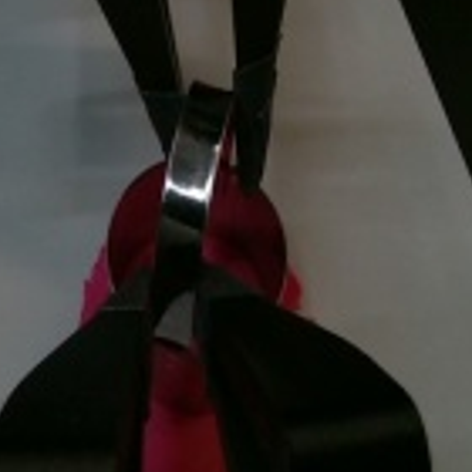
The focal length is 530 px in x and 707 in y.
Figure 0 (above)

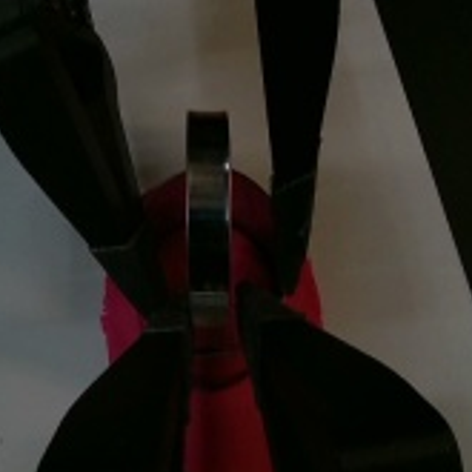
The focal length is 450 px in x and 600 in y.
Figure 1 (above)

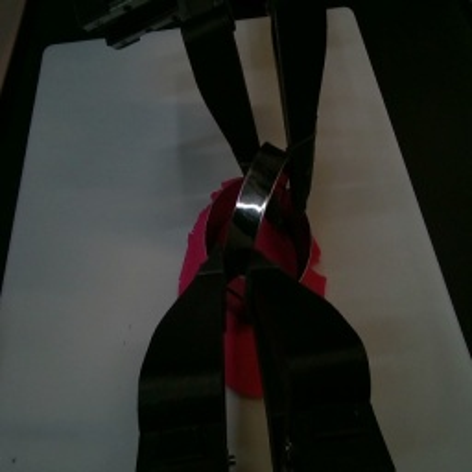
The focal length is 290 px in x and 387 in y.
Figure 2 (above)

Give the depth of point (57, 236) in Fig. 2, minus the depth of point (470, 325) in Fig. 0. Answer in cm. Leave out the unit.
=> -5.2
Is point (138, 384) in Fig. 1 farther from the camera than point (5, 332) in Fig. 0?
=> no
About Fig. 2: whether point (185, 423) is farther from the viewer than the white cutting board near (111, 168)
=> no
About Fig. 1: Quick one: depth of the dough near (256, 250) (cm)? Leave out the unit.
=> 15.3
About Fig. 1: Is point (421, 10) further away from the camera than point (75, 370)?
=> yes
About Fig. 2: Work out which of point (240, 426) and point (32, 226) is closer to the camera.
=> point (240, 426)
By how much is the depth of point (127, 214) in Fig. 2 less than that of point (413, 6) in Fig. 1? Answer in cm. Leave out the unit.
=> 4.5
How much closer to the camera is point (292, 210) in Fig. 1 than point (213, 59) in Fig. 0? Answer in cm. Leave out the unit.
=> 11.4
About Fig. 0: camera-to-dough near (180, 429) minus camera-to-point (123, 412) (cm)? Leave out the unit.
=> 8.4
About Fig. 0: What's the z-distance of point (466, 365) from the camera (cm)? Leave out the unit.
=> 19.6
